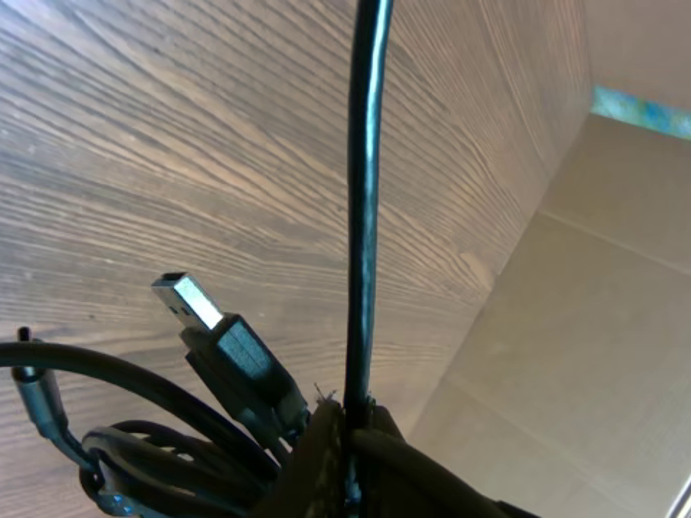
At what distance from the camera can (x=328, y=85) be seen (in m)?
0.35

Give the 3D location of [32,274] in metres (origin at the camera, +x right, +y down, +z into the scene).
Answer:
(-0.169, 0.008, 0.255)

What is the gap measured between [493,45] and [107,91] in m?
0.41

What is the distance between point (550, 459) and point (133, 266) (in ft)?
2.63

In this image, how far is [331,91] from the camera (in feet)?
1.18

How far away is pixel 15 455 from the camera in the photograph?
298 millimetres

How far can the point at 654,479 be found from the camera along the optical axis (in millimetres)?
738

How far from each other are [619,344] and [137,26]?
84.7cm

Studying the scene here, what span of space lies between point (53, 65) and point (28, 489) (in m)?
0.28

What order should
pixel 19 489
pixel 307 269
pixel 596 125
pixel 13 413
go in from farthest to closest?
pixel 596 125 → pixel 307 269 → pixel 19 489 → pixel 13 413

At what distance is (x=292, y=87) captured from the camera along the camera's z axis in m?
0.33

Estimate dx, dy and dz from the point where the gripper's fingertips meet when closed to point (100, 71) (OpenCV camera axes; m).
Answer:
(-0.124, -0.127, 0.139)

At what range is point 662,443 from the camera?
740 mm

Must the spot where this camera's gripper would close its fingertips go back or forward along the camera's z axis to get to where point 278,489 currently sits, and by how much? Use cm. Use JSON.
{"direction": "back", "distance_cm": 3.5}

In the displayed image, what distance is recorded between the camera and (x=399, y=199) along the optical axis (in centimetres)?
50.3

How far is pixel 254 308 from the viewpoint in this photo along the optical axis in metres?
0.41

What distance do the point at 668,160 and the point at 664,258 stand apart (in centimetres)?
17.7

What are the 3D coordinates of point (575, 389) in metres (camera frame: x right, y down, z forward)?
(0.409, 0.232, 0.817)

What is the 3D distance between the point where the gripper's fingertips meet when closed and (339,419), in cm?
1.3

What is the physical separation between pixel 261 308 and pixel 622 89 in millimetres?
754

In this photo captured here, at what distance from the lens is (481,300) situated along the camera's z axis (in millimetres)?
900

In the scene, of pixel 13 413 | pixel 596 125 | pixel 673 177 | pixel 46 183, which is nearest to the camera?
pixel 46 183

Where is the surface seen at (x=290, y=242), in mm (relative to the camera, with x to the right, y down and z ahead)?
(-47, -14, 402)

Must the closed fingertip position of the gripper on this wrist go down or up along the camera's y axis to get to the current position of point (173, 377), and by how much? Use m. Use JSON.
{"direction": "down", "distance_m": 0.060}

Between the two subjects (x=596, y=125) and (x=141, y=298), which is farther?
(x=596, y=125)

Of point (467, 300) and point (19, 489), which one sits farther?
point (467, 300)
